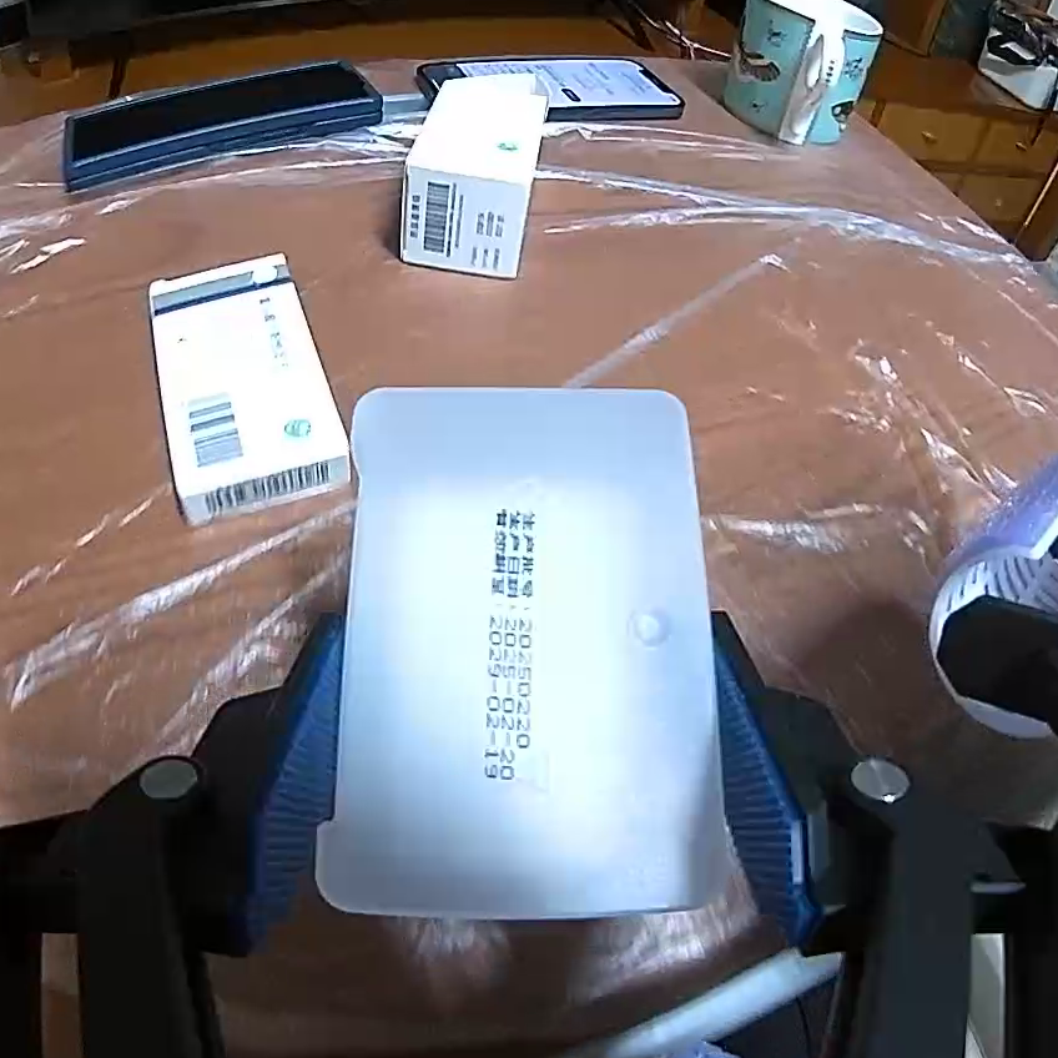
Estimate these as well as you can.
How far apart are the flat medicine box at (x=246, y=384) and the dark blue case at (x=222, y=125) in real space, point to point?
My estimate is 0.167 m.
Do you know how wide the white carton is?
Approximately 0.046 m.
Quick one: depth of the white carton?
Estimated at 0.257 m.
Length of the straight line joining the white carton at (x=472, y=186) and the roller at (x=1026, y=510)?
It's about 0.205 m.
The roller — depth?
Depth: 0.119 m.
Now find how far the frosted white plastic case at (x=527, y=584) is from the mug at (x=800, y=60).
Estimated: 0.383 m.
